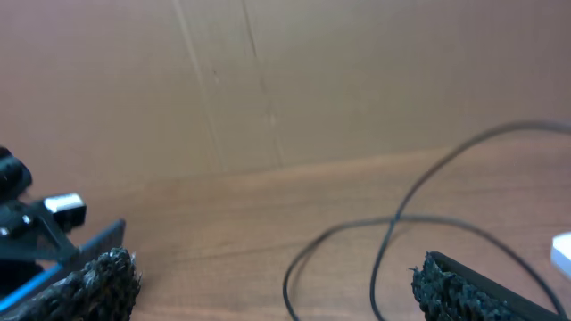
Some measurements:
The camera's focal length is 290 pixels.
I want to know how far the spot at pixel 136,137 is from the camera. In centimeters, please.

It's about 71.8 cm away.

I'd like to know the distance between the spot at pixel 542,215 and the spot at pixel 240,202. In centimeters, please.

About 45.0 cm, straight-line.

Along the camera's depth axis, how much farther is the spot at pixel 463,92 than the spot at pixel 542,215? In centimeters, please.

The spot at pixel 463,92 is 18.0 cm farther back.

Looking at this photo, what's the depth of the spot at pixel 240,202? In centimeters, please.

Looks like 55.8 cm.

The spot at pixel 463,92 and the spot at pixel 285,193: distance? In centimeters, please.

Roughly 38.2 cm in a straight line.

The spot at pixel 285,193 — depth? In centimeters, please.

55.1 cm.

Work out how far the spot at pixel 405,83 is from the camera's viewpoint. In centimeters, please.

Roughly 54.9 cm.

